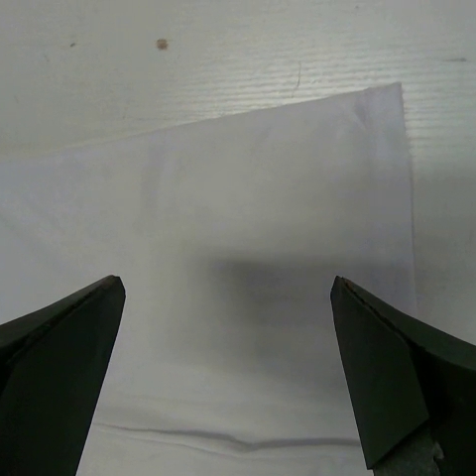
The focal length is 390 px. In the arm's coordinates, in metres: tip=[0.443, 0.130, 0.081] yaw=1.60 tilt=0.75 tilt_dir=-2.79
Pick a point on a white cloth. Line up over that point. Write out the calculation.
White cloth: at (228, 220)
Spot straight below the gripper: (266, 252)
Error right in the image ≈ -0.022 m
Error up in the image ≈ 0.017 m
Image right, in the arm's axes = (cos(yaw), sin(yaw)) = (cos(1.60), sin(1.60)) = (-0.029, 1.000)
Image up, in the arm's axes = (-sin(yaw), cos(yaw)) = (-1.000, -0.029)
Move = error right * image right + error up * image up = -0.022 * (-0.029, 1.000) + 0.017 * (-1.000, -0.029) = (-0.016, -0.022) m
Goal = tip + move = (0.443, 0.130) + (-0.016, -0.022) = (0.427, 0.108) m
Distance to move = sqrt((-0.016)^2 + (-0.022)^2) = 0.027 m
Lined up to begin with (within 0.02 m)? 0.027 >= 0.02, so no
